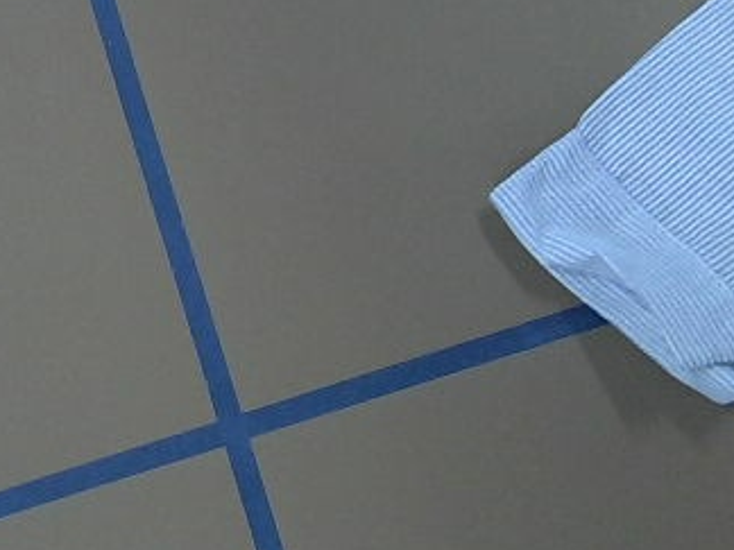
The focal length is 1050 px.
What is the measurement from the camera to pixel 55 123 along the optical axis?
41.8 centimetres

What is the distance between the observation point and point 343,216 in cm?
41.6

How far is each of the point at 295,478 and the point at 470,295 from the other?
0.097 m

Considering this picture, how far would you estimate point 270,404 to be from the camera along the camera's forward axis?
1.333 feet

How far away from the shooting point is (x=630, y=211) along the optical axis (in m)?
0.410

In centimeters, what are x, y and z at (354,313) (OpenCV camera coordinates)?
(-0.5, 1.5, 41.1)

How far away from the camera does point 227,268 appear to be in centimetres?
41.2

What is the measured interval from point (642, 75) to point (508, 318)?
10.7 cm

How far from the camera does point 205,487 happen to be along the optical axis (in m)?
0.402

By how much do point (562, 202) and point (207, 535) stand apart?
0.607 feet

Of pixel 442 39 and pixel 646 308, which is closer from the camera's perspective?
pixel 646 308

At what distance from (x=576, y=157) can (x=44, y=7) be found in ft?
0.730

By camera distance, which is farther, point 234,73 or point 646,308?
point 234,73

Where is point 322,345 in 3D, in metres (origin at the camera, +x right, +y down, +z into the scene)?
(-0.017, 0.027, 0.409)

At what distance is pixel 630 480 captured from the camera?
406 mm

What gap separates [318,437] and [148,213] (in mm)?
111

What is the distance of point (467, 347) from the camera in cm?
41.0

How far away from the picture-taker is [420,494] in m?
0.403

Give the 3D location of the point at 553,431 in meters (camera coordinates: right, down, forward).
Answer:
(0.069, 0.058, 0.407)

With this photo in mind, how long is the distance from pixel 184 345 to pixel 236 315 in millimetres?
24
